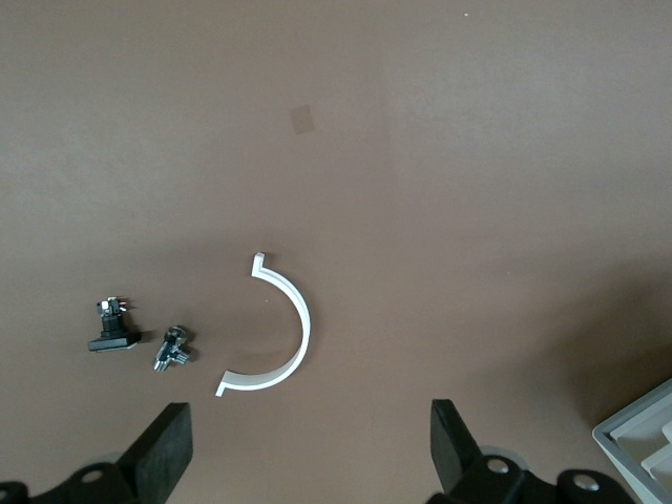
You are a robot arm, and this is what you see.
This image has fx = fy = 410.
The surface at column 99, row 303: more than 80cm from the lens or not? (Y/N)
N
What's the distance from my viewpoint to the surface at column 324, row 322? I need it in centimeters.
The camera is 52cm from the surface at column 324, row 322.
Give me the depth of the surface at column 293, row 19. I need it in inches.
Approximately 18in.
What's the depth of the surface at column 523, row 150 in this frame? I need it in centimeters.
The surface at column 523, row 150 sits about 48cm away.
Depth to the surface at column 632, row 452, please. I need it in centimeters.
52cm or so.
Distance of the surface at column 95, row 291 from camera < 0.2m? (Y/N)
N
